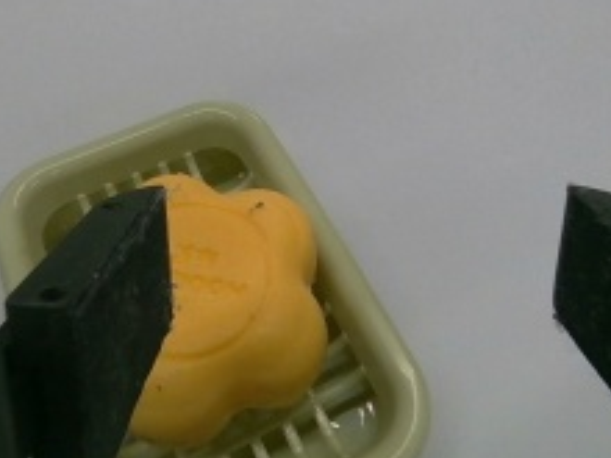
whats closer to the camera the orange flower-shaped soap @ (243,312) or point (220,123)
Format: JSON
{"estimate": "orange flower-shaped soap @ (243,312)"}

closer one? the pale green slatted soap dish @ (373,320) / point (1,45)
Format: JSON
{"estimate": "pale green slatted soap dish @ (373,320)"}

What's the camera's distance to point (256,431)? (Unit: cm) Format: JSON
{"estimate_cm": 15.4}

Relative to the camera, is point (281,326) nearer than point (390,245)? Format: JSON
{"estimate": true}

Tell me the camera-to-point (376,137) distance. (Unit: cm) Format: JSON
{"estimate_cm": 22.0}

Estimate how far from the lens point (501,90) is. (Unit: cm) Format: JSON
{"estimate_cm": 23.4}

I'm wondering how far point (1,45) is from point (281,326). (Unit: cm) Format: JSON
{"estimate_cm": 18.5}

